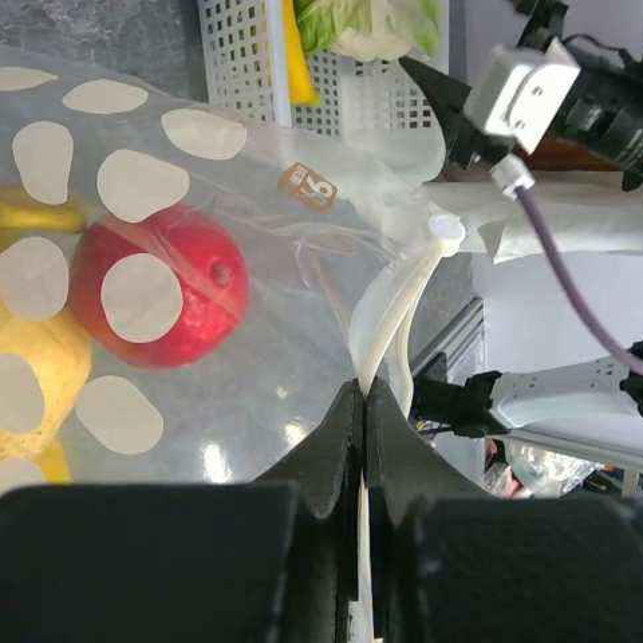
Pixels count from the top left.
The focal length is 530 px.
Q1. Planning a pinch grasp on the red fruit located at <210, 288>: how wide is it?
A1. Roughly 6.3 centimeters

